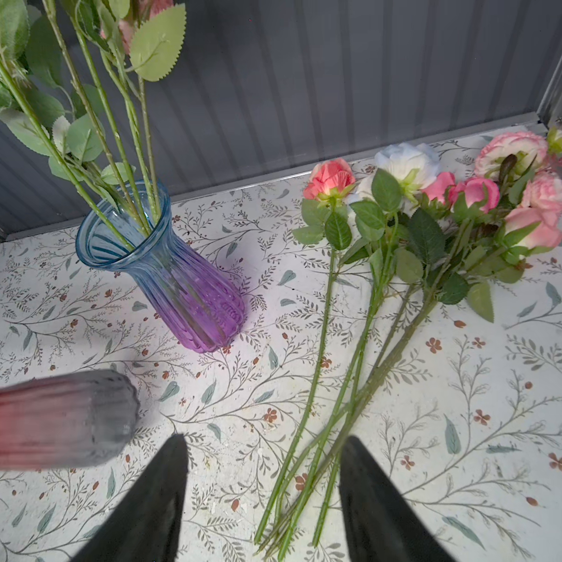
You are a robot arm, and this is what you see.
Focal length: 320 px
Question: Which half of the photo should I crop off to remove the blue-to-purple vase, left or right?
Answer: Left

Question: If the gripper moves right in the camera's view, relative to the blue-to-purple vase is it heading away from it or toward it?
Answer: Away from it

